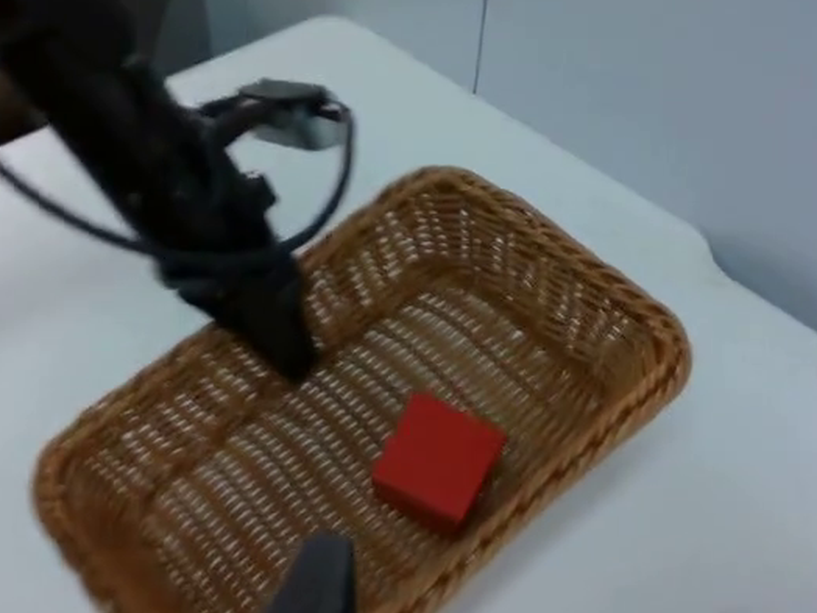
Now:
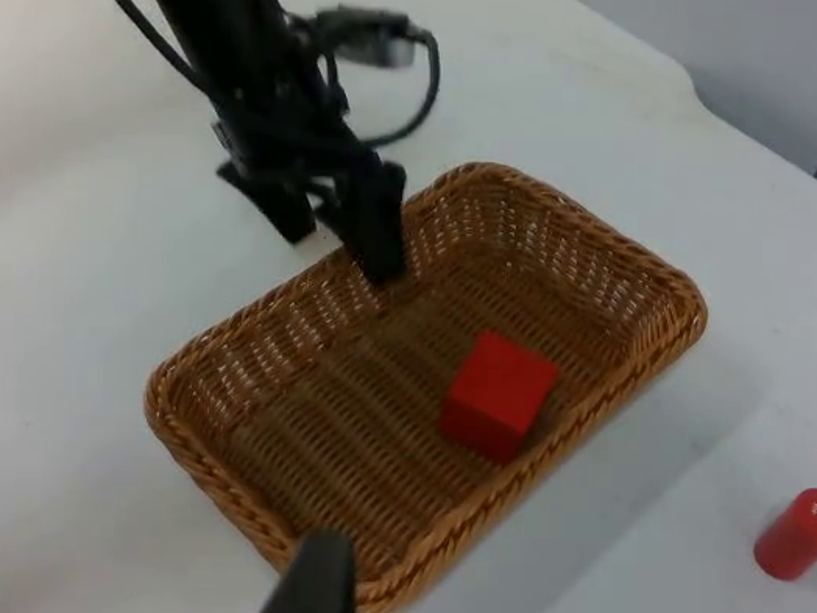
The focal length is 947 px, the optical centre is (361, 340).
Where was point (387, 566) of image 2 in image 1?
out of view
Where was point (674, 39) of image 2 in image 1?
[690, 206]
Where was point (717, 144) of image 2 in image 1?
[737, 310]
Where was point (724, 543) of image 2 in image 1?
out of view
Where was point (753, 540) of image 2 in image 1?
out of view
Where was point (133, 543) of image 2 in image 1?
out of view
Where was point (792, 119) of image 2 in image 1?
[811, 287]
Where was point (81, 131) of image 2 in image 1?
[109, 288]
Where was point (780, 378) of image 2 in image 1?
[813, 557]
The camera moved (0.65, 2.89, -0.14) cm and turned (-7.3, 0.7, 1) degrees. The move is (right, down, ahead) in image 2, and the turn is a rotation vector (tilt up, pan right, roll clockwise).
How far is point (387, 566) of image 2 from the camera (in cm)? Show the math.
Match in image 1: out of view, so can't triangulate
Depth by eye ≈ 52.0 cm
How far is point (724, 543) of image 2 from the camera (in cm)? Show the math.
Match in image 1: out of view, so can't triangulate
Depth by eye ≈ 54.5 cm
